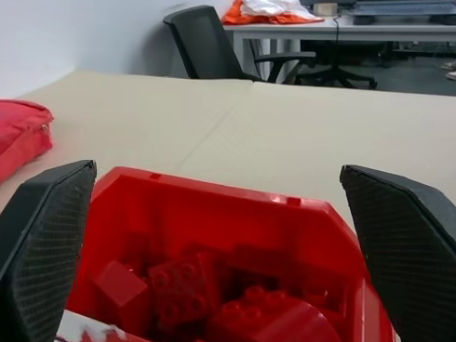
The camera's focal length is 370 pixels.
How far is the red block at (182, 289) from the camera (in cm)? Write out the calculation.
Actual size ≈ 3.6 cm
Endpoints: (155, 297), (217, 281)
Size in pixels = √((217 − 155)² + (297 − 281)²) = 64 px
Distance = focal length × actual size / size in pixels = 370 × 3.6 / 64 = 20.8 cm
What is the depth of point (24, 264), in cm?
6.1
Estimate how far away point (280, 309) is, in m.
0.180
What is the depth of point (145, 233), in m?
0.249
